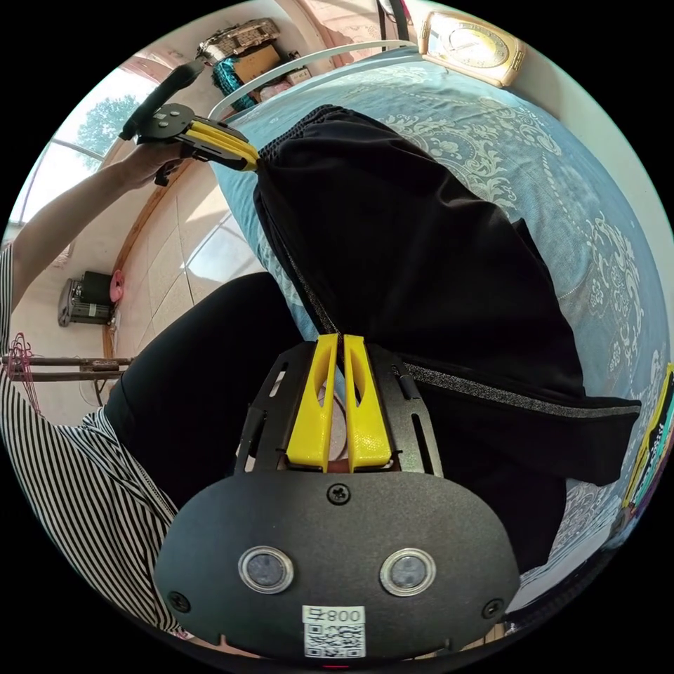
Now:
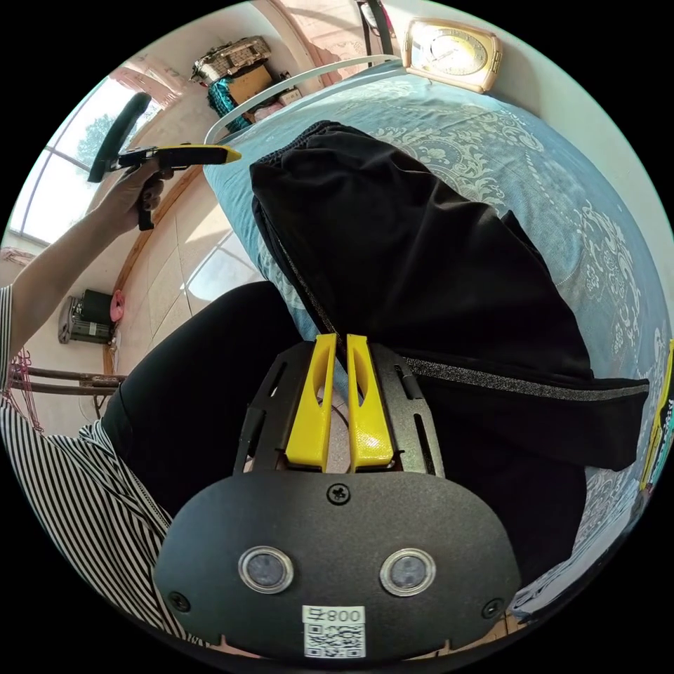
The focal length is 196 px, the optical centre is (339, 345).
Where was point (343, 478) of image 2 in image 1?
on the gripper
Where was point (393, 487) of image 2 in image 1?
on the gripper
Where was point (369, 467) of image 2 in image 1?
on the gripper
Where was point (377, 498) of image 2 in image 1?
on the gripper
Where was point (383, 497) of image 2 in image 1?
on the gripper
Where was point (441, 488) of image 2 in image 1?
on the gripper
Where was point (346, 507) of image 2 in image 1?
on the gripper
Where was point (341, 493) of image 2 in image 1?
on the gripper
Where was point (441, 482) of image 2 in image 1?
on the gripper
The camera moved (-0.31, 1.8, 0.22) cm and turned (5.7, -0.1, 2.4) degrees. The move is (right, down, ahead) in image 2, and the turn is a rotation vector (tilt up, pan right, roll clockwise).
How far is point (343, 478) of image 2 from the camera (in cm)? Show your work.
Match in image 1: it moves with the camera, so can't triangulate
Depth ≈ 4.8 cm
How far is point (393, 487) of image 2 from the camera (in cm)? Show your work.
Match in image 1: it moves with the camera, so can't triangulate
Depth ≈ 4.6 cm
